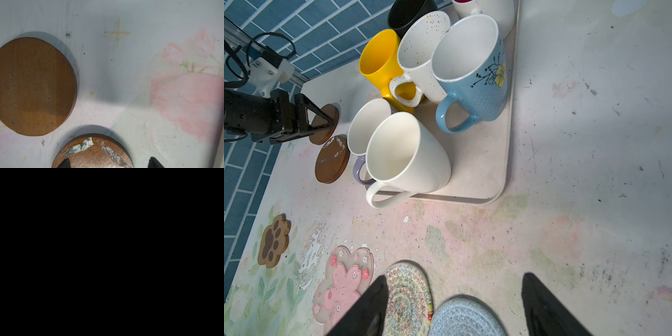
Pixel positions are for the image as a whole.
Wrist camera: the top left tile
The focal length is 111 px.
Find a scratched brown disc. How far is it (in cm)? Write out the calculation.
Position in the image: (96, 163)
Endpoints: (53, 161), (131, 161)
Apparent size = 131 - 53 = 78 px
Actual size ≈ 9.8 cm
Distance = focal length × actual size / apparent size = 111 × 9.8 / 78 = 13.9 cm
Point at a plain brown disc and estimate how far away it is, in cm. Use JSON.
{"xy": [31, 87], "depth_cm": 13.6}
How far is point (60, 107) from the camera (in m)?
0.14
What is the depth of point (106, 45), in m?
0.14
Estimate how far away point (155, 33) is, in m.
0.13
